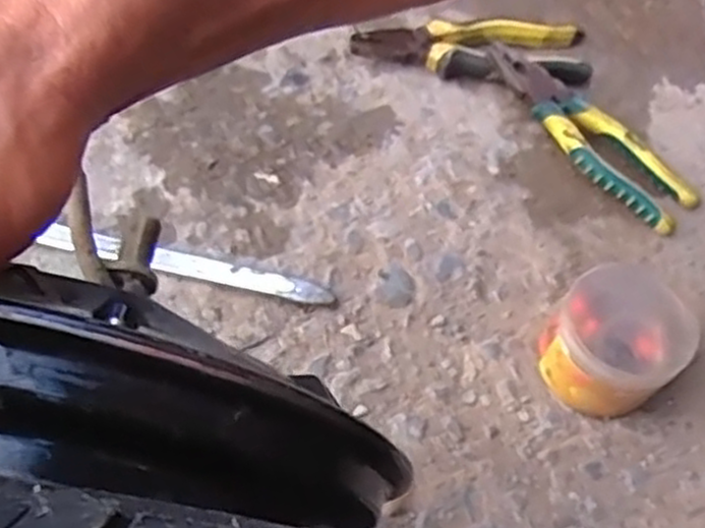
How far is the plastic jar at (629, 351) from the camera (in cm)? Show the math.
Edge pixels: (555, 399), (668, 287)
True span ~ 10.4 cm
Apparent span = sqrt((668 - 555)**2 + (399 - 287)**2) = 159 px
Focal length ~ 780 px
Depth = focal length * true span / apparent span = 780 * 10.4 / 159 = 51.0 cm
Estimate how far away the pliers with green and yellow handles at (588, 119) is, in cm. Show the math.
Edge pixels: (495, 43), (689, 208)
True span ~ 19.7 cm
Apparent span = sqrt((689 - 495)**2 + (208 - 43)**2) = 255 px
Depth = focal length * true span / apparent span = 780 * 19.7 / 255 = 60.3 cm
